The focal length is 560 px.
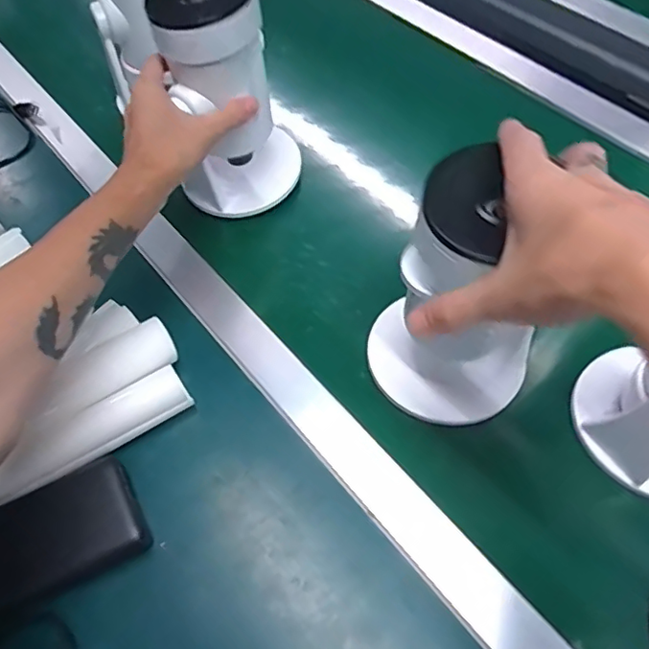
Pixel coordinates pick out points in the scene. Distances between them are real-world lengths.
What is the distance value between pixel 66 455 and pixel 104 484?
0.039 meters

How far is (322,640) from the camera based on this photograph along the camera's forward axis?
349mm

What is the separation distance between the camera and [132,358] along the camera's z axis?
433 millimetres

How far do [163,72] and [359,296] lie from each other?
24.7 cm

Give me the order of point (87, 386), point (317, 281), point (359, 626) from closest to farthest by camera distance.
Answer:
point (359, 626) → point (87, 386) → point (317, 281)

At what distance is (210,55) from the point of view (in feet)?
1.409

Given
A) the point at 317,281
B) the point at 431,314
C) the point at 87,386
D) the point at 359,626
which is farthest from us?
the point at 317,281

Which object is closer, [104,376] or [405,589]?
[405,589]

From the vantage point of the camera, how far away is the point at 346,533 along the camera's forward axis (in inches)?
15.11

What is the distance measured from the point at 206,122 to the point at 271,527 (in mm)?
311

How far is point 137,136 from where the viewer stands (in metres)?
0.422

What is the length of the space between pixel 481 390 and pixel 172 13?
1.210 ft

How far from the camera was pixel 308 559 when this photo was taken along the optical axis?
37.6cm

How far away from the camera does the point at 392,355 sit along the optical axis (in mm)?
465

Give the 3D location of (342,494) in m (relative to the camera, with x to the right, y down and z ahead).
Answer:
(0.013, 0.124, 0.397)

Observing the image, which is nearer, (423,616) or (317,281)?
(423,616)

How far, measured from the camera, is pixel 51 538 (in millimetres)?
362

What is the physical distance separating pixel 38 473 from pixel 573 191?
37.7cm

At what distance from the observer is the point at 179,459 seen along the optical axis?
1.371ft

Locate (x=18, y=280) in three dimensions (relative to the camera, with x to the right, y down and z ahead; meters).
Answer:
(-0.184, -0.026, 0.321)

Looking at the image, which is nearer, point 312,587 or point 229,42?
point 312,587

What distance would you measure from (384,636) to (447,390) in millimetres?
185

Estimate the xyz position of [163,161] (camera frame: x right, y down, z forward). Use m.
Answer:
(-0.122, -0.122, 0.421)
